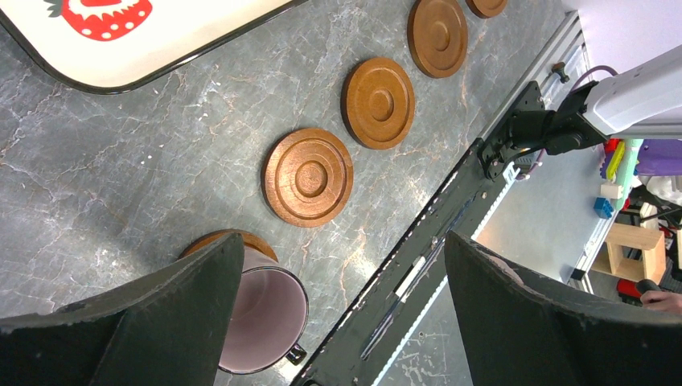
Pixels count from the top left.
The gap between the jaw tips and the mauve cup near <262, 322> is about 226mm.
